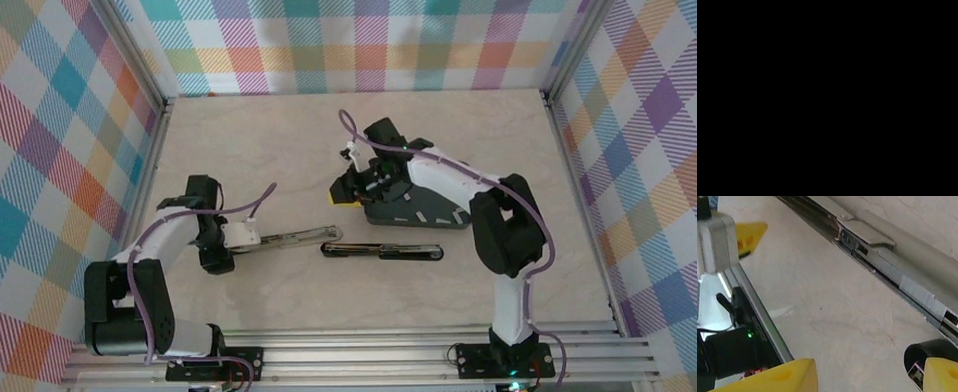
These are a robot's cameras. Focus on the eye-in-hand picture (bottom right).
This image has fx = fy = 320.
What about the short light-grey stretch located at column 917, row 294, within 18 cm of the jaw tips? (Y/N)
Y

